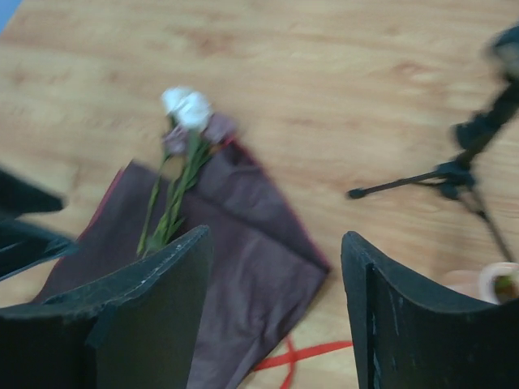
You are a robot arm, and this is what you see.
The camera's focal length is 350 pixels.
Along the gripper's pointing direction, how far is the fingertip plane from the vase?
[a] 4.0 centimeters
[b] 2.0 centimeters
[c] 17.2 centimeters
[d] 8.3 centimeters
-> [a] 4.0 centimeters
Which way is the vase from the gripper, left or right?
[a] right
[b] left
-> [a] right
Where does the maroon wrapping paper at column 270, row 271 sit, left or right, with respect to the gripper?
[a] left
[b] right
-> [a] left
